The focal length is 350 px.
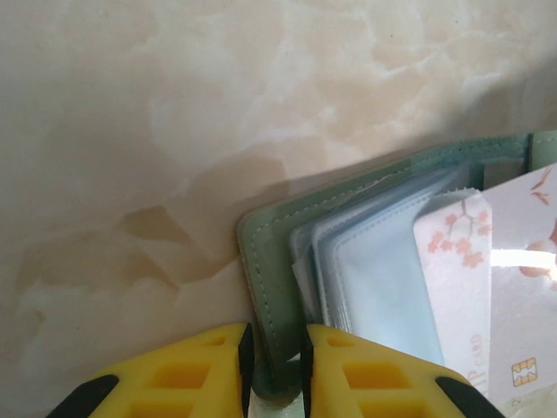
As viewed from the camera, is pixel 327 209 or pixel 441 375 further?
pixel 327 209

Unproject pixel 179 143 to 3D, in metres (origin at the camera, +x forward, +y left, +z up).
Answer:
(0.075, 0.021, 0.014)

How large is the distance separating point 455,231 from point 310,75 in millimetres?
60

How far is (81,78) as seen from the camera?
0.208 ft

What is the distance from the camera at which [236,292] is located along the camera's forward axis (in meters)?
0.089

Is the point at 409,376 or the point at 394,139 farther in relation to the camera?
the point at 394,139

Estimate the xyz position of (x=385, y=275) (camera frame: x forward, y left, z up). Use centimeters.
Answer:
(9.4, -2.8, -1.8)

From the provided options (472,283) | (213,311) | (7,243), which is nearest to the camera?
(7,243)

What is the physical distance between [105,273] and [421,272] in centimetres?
8.1

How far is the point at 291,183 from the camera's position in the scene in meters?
0.091

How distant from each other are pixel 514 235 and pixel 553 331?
0.050m

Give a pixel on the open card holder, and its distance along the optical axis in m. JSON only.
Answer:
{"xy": [369, 186], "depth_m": 0.101}

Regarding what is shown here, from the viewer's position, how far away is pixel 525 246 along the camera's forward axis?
0.111m

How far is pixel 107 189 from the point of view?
0.228ft

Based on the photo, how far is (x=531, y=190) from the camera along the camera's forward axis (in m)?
0.104

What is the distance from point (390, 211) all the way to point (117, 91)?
0.069 m

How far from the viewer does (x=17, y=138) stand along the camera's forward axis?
0.198 ft

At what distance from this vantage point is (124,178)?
7.0 centimetres
